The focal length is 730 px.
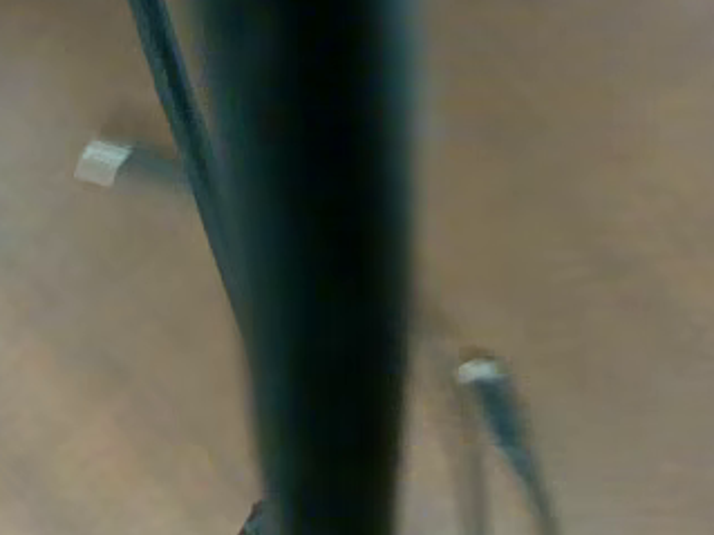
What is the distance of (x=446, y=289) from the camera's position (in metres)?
0.234

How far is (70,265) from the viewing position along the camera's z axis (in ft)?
0.724

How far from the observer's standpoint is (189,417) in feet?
0.736

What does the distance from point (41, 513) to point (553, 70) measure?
21.5cm

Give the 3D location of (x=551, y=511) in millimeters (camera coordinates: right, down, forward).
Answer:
(62, 78, 237)

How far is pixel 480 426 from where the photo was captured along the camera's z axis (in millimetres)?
234

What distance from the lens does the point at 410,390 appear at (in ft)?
0.770

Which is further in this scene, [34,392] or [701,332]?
[701,332]

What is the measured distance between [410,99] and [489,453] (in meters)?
0.116

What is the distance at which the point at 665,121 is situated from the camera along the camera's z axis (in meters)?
0.242

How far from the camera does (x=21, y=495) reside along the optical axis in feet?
0.718

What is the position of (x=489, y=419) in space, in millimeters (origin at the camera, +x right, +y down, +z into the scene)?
(42, 49, 235)

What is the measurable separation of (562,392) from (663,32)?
4.78 inches

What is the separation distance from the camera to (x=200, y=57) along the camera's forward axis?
0.737ft

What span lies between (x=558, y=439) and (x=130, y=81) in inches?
6.96

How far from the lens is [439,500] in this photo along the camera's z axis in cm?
23.3

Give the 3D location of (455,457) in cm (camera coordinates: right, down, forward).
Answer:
(3.1, 6.1, 23.4)

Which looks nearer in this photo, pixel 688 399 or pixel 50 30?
pixel 50 30

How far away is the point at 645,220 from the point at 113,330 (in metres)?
0.174

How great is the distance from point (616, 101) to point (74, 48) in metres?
0.173
